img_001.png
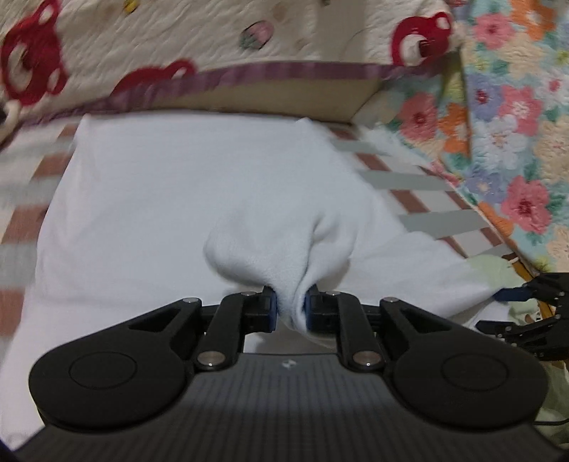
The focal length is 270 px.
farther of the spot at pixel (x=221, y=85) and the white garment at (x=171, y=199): The spot at pixel (x=221, y=85).
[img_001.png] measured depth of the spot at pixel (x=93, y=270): 19 cm.
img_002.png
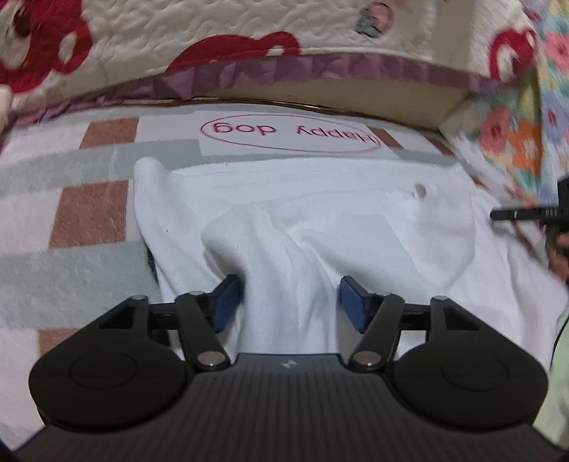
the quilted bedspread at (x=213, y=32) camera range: 28 cm.
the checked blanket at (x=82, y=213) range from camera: 17 cm.
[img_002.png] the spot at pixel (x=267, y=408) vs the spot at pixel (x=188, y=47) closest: The spot at pixel (x=267, y=408).
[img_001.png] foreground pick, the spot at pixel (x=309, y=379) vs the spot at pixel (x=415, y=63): The spot at pixel (x=309, y=379).
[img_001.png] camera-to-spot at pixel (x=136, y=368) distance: 5 cm.
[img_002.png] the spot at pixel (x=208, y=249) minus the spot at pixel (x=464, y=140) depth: -43 cm.
